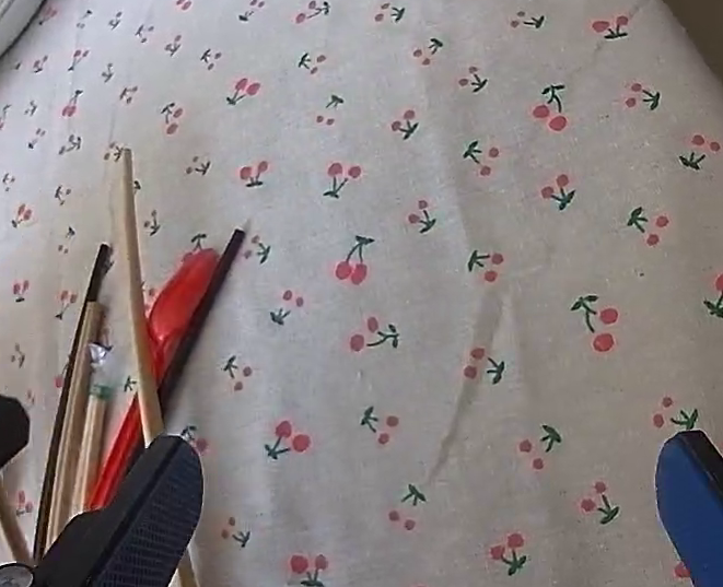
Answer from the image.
From the camera, how far is the spot at (319, 506)? Roughly is fine. Reply in plain English.
Maybe 8 inches.
Tell me the distance from the viewpoint to the spot at (491, 274). Roughly is fine. Reply in plain English.
Maybe 8 inches.
what is distance of the spot at (167, 343) to the camera
Roughly is fine. Reply in plain English.
It's 10 inches away.
